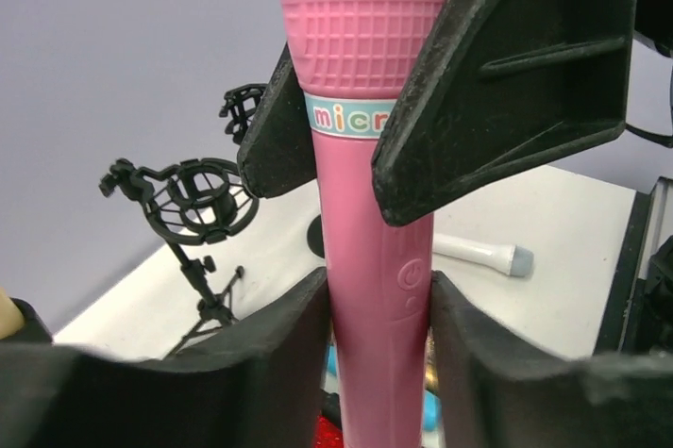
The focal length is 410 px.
**Question:** Quick one: is the tripod stand at (194, 211) leftward of the tool tip? Return a boolean.
**Answer:** true

**Question:** Q: how far are the fingertips from the pink microphone in meters? Answer in a sentence.
**Answer:** Measured from the fingertips, the pink microphone is 0.087 m away.

**Question:** What advance is still needed to bring the fingertips level with the tripod stand at (194, 211) in meters? Answer in a sentence.
**Answer:** In the pointing direction, the distance still to close between the jaws and the tripod stand at (194, 211) is 0.155 m.

